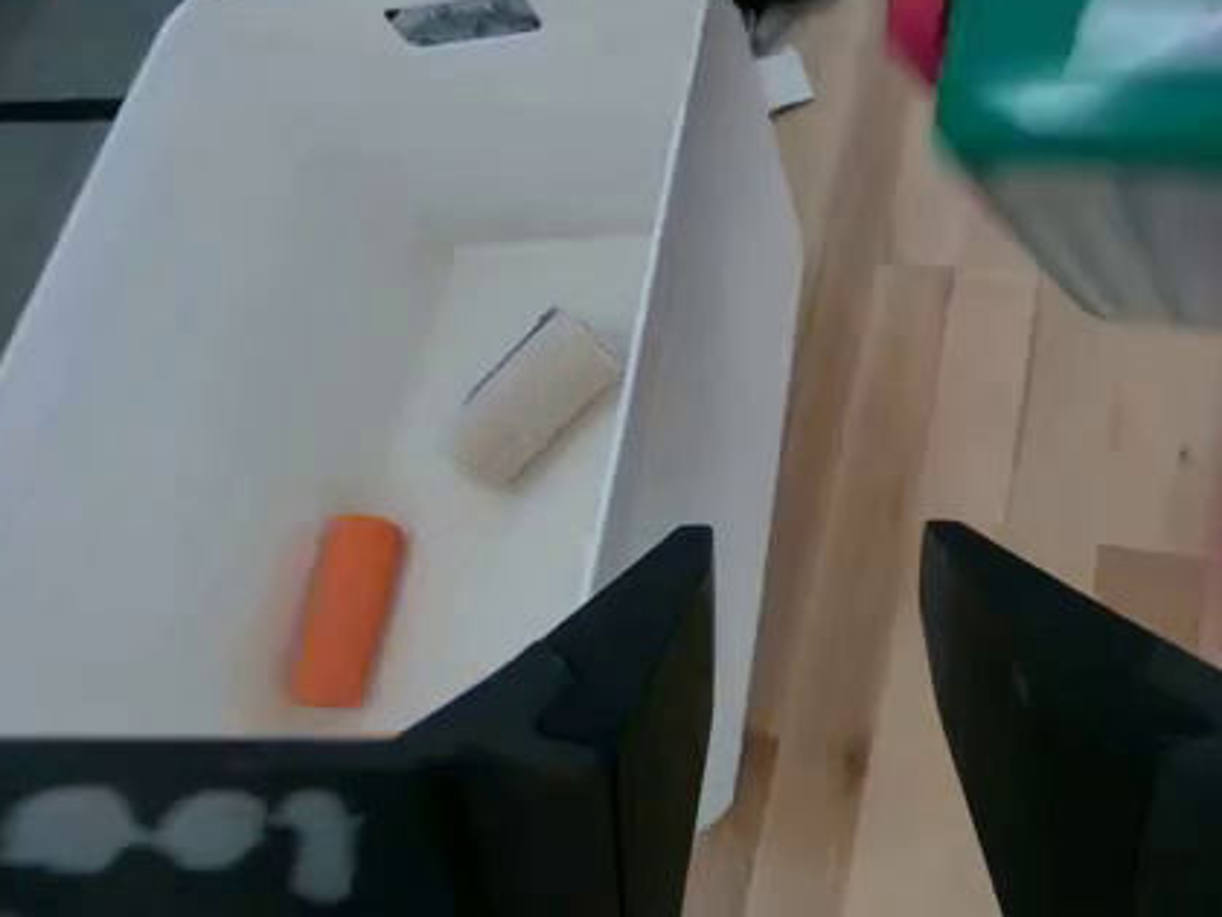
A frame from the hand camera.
Q: I'm about to grab the beige roll. How wide is it? Report lengths in m.
A: Approx. 0.05 m.
Q: what length is the beige roll
Report lengths in m.
A: Approx. 0.11 m.
Q: I want to know how far the beige roll is from the camera. Report lengths in m.
A: Approx. 0.54 m.
